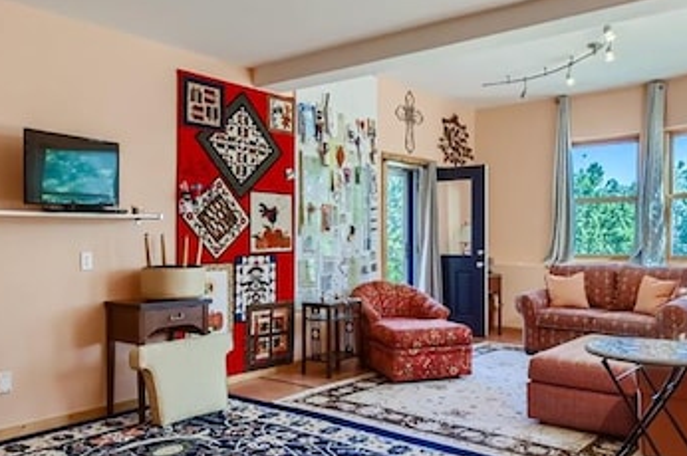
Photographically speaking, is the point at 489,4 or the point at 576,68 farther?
the point at 576,68

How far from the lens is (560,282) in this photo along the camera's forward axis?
639 centimetres

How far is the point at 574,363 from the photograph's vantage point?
12.0 ft

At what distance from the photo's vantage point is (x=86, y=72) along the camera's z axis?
4341 mm

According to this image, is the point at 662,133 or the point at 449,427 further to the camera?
the point at 662,133

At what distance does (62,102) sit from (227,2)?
132 cm

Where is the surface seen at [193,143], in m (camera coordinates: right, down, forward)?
(-1.18, -0.67, 4.92)

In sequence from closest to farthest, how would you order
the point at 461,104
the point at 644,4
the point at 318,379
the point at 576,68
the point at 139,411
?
the point at 644,4 < the point at 139,411 < the point at 318,379 < the point at 576,68 < the point at 461,104

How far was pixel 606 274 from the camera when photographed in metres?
6.30

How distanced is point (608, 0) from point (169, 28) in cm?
294

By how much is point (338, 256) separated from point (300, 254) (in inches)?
20.7

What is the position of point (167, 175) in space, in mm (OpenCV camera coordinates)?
(-1342, -399, 4768)

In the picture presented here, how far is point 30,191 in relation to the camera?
385 cm

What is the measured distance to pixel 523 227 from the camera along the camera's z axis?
7.78 m

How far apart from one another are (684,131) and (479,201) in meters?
2.42

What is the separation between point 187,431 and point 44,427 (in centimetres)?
96

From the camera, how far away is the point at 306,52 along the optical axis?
16.1 feet

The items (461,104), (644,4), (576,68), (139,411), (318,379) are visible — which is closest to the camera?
(644,4)

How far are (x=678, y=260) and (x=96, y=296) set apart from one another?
6002 millimetres

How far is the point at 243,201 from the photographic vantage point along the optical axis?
5.25 m

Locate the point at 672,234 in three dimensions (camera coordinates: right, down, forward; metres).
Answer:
(3.80, 0.08, 6.68)

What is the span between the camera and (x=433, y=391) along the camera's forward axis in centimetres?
468

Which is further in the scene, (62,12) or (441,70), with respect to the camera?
(441,70)
